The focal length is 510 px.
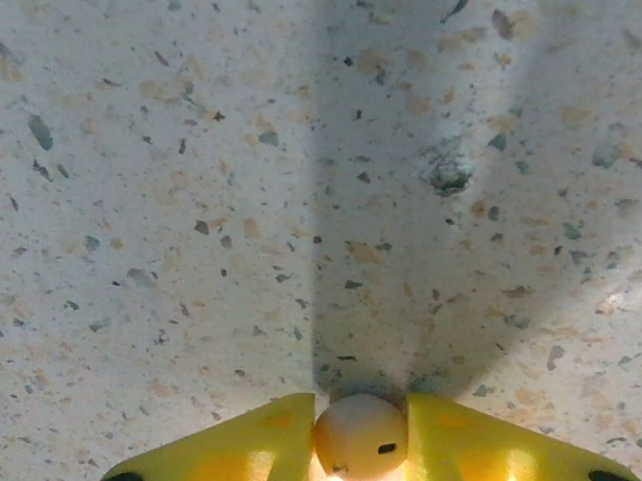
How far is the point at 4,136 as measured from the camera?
0.085 meters

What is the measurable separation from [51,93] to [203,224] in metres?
0.030

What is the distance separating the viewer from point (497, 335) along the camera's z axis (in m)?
0.081

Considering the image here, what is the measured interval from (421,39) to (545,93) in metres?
0.018

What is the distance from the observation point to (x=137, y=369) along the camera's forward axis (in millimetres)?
103

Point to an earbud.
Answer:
(359,436)

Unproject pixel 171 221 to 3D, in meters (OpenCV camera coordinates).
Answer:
(-0.025, -0.003, 0.085)

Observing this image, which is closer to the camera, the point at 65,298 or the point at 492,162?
the point at 492,162

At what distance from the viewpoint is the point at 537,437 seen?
0.070 metres

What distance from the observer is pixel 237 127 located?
75 mm

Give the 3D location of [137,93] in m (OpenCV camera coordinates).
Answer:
(-0.027, -0.022, 0.077)

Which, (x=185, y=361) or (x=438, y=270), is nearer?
(x=438, y=270)

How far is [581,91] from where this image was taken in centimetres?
6.2

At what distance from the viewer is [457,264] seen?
0.252 ft

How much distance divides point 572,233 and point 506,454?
3.3 centimetres

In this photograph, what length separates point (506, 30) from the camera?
0.201 feet

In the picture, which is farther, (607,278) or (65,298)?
(65,298)

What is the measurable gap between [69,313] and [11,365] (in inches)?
0.93
